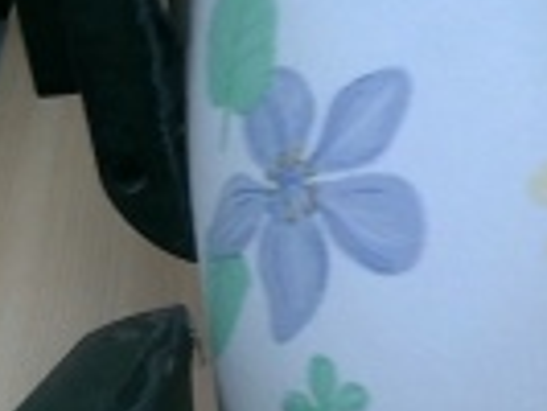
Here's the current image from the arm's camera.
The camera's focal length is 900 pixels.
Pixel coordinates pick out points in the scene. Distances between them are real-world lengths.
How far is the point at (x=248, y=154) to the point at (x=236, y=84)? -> 0.6 centimeters.
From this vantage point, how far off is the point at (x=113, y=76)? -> 9.6 centimeters.
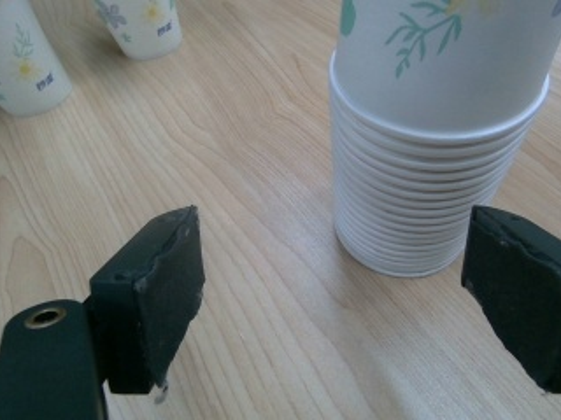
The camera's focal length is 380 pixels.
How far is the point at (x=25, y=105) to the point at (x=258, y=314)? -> 24.4 centimeters.
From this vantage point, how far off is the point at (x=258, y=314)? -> 18.6 centimeters.
